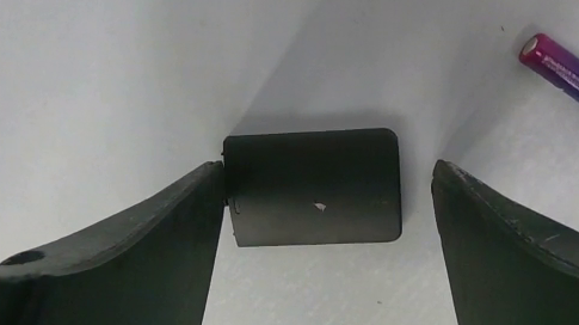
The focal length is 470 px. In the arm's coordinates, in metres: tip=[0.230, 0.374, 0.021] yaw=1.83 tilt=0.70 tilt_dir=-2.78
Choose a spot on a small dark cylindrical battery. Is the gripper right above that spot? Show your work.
Small dark cylindrical battery: pixel (324, 188)
Going straight down, the gripper lands at: (327, 173)
Offset right in the picture: about 0.000 m
Offset up in the picture: about -0.005 m
Picture right, in the arm's axes = (cos(yaw), sin(yaw)) = (cos(1.83), sin(1.83)) = (-0.256, 0.967)
Picture up, in the arm's axes = (-sin(yaw), cos(yaw)) = (-0.967, -0.256)
Move = offset right * picture right + offset up * picture up = 0.000 * (-0.256, 0.967) + (-0.005) * (-0.967, -0.256) = (0.005, 0.001) m
New position = tip + move = (0.230, 0.374) + (0.005, 0.001) = (0.235, 0.375) m
Length of the move = sqrt(0.005^2 + 0.001^2) = 0.005 m
Lined up (within 0.02 m)? 0.005 < 0.02, so yes
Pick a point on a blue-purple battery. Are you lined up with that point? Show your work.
Blue-purple battery: pixel (542, 54)
Going straight down, the gripper lands at: (327, 173)
Offset right in the picture: about 0.063 m
Offset up in the picture: about 0.037 m
Picture right, in the arm's axes = (cos(yaw), sin(yaw)) = (cos(1.83), sin(1.83)) = (-0.256, 0.967)
Picture up, in the arm's axes = (-sin(yaw), cos(yaw)) = (-0.967, -0.256)
Move = offset right * picture right + offset up * picture up = 0.063 * (-0.256, 0.967) + 0.037 * (-0.967, -0.256) = (-0.052, 0.051) m
New position = tip + move = (0.230, 0.374) + (-0.052, 0.051) = (0.178, 0.425) m
Length of the move = sqrt((-0.052)^2 + 0.051^2) = 0.073 m
Lined up (within 0.02 m)? 0.073 >= 0.02, so no
